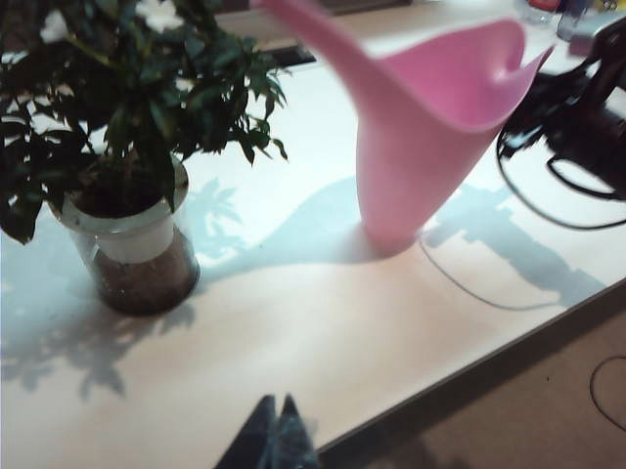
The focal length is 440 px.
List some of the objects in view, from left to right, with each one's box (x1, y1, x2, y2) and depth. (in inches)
1. potted plant: [0, 0, 287, 314], 8.2 in
2. pink watering can: [253, 0, 551, 249], 14.0 in

